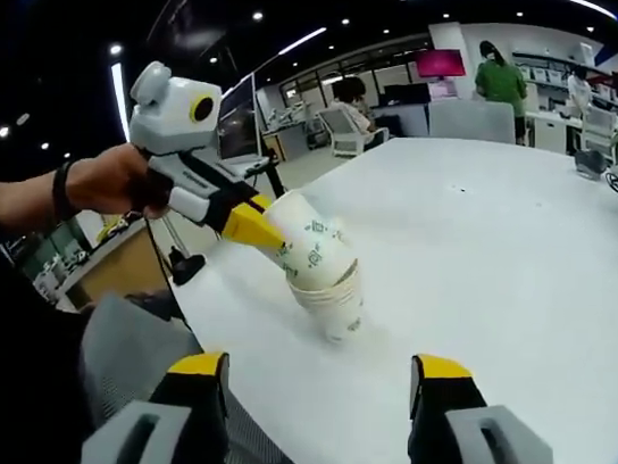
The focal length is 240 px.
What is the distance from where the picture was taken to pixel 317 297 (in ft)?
0.705

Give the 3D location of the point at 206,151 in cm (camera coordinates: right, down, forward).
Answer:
(-10.7, -8.4, 22.3)

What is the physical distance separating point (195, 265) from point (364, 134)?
5.615 ft

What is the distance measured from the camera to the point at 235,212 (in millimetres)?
178

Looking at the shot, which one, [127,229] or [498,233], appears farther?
[127,229]

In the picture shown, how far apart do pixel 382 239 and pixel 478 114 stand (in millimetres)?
908

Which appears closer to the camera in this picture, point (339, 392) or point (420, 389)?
point (420, 389)

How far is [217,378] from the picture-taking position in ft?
0.258

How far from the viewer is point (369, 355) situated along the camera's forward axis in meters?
0.240

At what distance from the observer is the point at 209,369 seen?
0.084 meters

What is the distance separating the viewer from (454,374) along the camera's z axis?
0.073 metres

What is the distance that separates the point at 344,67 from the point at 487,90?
3846 millimetres

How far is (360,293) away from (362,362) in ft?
0.268

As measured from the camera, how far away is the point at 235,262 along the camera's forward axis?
0.517 metres

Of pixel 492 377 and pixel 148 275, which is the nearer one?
pixel 492 377

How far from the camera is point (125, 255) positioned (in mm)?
1434

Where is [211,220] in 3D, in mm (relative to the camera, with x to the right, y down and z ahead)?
(-77, -10, 179)
